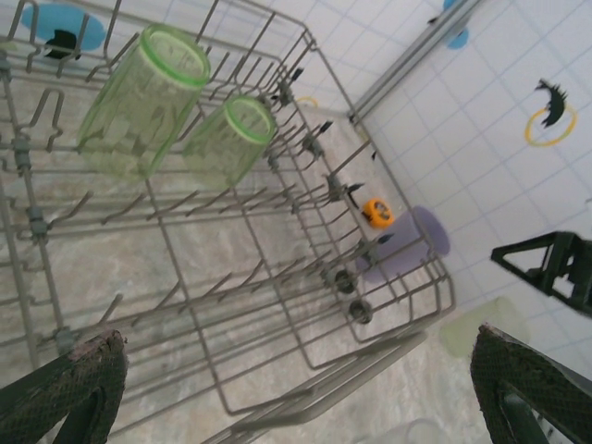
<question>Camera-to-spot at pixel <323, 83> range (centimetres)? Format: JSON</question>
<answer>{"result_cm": 77.0}</answer>
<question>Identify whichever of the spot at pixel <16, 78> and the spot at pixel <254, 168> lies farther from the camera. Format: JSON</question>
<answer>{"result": "spot at pixel <254, 168>"}</answer>
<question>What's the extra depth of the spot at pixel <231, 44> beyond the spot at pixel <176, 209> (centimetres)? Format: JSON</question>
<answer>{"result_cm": 12.7}</answer>
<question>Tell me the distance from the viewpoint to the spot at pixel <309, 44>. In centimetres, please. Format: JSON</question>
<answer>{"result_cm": 55.0}</answer>
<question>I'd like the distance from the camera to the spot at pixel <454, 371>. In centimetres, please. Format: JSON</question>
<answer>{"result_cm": 60.0}</answer>
